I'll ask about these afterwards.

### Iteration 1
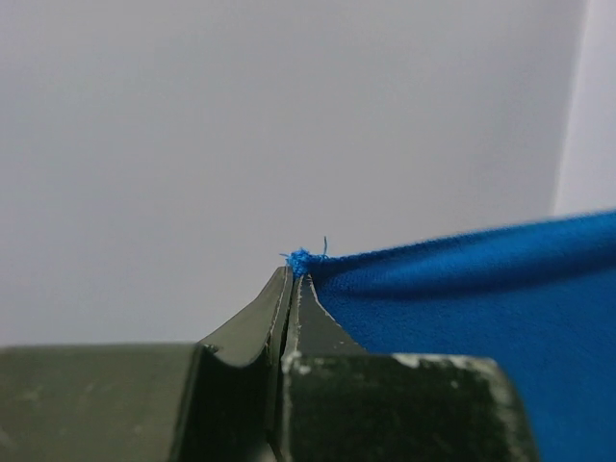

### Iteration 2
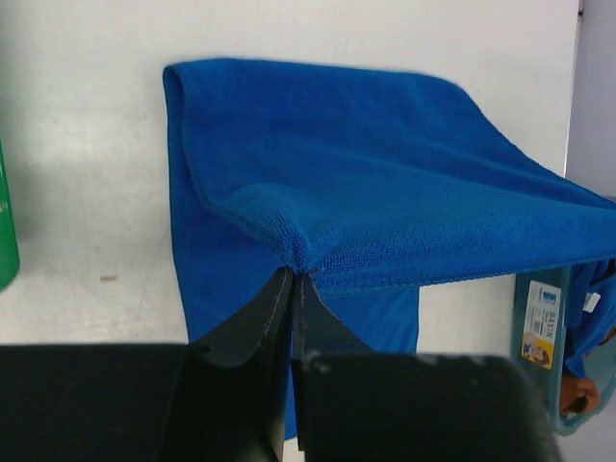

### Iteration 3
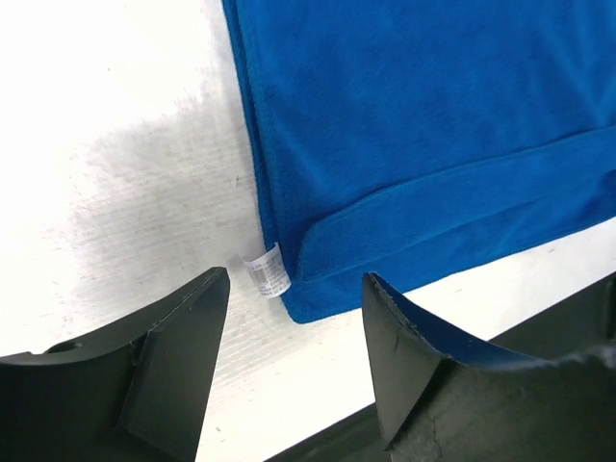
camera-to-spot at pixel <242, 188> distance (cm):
19.1
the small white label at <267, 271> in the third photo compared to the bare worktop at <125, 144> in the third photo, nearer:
bare worktop
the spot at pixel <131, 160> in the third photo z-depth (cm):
16.7
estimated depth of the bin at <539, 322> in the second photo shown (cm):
56.5
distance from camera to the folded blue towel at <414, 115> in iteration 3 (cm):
21.4
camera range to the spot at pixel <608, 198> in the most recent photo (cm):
31.3
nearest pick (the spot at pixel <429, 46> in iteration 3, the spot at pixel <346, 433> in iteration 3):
spot at pixel <429, 46> in iteration 3
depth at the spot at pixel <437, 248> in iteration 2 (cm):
18.1
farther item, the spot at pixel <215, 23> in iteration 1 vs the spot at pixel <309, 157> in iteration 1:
spot at pixel <309, 157> in iteration 1
